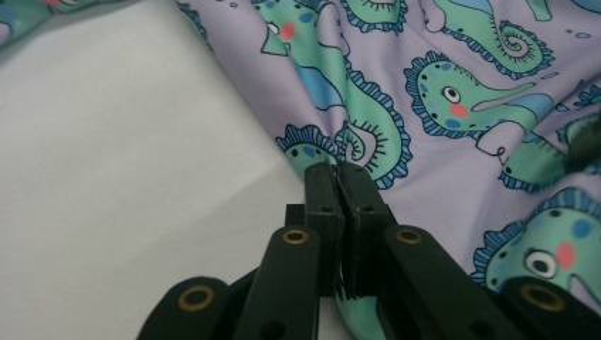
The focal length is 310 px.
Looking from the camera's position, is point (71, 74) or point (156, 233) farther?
point (71, 74)

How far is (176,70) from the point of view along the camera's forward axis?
131 millimetres

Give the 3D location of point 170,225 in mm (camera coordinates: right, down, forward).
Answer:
(-44, 19, 104)

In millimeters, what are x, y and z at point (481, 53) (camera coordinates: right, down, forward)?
(90, -58, 152)

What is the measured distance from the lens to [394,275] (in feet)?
0.208

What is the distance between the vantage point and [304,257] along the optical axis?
6.4 cm

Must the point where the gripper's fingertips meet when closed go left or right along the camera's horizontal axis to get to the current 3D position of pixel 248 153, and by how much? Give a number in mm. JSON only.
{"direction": "left", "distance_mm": 30}

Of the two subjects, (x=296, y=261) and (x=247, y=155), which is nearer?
(x=296, y=261)

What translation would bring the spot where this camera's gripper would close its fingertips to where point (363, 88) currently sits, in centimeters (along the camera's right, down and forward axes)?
(1.4, -3.8, 0.3)

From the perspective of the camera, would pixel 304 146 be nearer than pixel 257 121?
Yes

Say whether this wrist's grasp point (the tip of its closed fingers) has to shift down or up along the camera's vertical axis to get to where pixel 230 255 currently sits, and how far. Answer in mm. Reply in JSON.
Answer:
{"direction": "down", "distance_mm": 21}

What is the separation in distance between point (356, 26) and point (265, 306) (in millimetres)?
129

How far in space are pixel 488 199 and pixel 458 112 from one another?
1.67 inches

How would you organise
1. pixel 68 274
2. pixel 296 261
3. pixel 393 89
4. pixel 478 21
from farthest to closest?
pixel 478 21, pixel 393 89, pixel 68 274, pixel 296 261

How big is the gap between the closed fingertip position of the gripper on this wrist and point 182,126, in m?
0.062

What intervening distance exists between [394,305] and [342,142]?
0.165 ft

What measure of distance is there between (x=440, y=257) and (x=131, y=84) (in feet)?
0.421

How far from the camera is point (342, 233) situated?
0.077 meters

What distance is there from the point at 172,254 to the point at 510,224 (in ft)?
0.359

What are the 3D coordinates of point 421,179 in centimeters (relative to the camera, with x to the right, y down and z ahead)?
(3.9, 0.3, 10.0)

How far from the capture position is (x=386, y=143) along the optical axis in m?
0.105

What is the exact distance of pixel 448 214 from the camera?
0.313ft

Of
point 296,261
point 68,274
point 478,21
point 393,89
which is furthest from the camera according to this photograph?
point 478,21

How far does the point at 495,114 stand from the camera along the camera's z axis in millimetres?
124

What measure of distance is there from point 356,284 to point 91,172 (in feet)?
0.322

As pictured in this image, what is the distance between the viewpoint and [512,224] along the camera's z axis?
0.097 meters

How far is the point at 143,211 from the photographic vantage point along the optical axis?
10.5 centimetres
